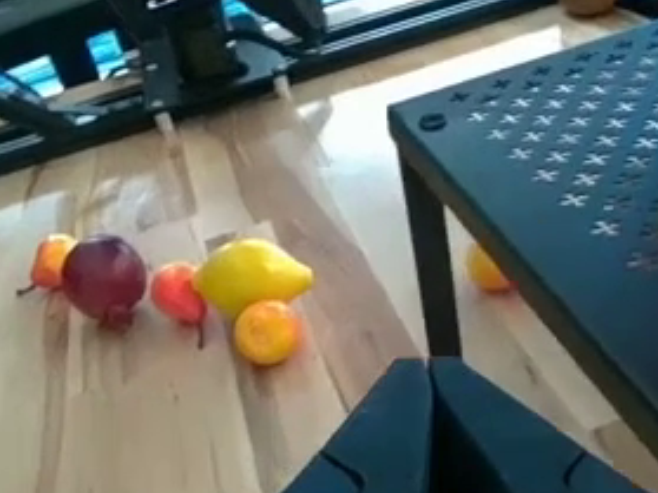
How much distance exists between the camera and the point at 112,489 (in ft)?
1.121

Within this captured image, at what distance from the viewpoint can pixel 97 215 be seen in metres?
0.569

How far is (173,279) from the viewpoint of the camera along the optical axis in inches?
16.57

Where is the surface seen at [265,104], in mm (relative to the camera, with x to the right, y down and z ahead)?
(-55, -123, 672)

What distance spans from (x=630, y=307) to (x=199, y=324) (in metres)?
0.300

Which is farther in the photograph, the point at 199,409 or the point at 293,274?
the point at 293,274

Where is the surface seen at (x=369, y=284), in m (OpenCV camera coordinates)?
(0.023, 0.021, 0.424)

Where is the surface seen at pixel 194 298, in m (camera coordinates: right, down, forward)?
(-0.073, 0.028, 0.420)

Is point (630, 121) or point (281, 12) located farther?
point (281, 12)

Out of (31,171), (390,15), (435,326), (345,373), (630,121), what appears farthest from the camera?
(390,15)

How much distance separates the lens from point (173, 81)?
69.1 centimetres

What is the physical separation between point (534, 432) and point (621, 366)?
80 mm

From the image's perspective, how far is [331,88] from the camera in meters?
0.669

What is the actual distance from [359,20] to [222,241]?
355mm

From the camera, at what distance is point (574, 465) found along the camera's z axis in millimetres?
71

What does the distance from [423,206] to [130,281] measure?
20.9 centimetres

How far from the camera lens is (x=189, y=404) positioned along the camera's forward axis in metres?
0.375

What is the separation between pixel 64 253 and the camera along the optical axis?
0.470 metres

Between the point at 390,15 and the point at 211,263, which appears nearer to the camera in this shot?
the point at 211,263

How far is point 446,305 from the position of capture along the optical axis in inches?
12.47

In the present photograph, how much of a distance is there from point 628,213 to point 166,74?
22.87 inches

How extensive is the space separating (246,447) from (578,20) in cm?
51.1

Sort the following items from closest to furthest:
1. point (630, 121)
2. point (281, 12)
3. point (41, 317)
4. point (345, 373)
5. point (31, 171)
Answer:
point (630, 121), point (345, 373), point (281, 12), point (41, 317), point (31, 171)
